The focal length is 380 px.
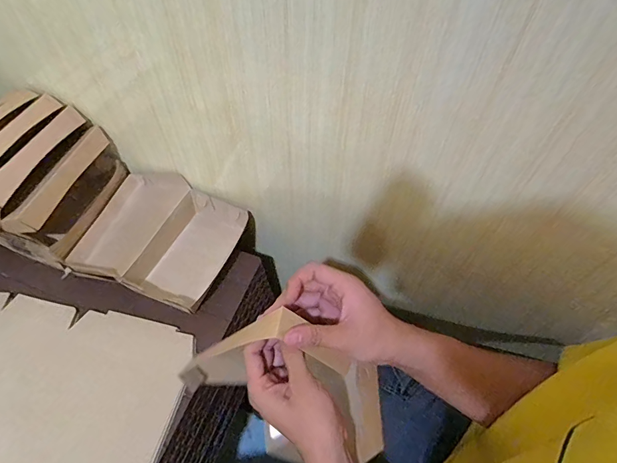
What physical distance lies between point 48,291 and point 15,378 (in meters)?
0.13

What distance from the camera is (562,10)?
27.6cm

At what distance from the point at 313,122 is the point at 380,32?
130mm

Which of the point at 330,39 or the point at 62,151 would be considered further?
the point at 62,151

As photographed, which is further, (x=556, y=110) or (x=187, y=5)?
(x=187, y=5)

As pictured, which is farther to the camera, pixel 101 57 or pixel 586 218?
pixel 101 57

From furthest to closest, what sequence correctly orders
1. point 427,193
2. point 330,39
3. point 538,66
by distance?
point 427,193
point 330,39
point 538,66

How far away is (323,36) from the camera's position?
35.4 centimetres

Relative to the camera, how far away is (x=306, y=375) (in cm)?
36.9

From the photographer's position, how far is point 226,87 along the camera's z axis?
1.451ft

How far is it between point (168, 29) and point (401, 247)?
412 millimetres

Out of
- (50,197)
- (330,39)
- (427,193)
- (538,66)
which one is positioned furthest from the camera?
(50,197)

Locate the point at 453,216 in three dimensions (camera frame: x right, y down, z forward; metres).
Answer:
(0.184, -0.019, 0.477)

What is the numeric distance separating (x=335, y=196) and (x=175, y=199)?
0.888 feet

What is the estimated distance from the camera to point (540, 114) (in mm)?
342

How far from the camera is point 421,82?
357mm

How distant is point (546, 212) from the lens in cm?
42.2

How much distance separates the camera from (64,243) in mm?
571

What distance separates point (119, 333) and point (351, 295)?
351 mm

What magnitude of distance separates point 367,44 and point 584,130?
0.21m

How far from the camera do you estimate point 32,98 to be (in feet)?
1.81

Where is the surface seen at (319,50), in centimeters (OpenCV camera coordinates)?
(1.1, -17.6, 36.7)

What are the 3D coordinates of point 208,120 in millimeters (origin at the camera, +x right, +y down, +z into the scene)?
(-132, -146, 496)
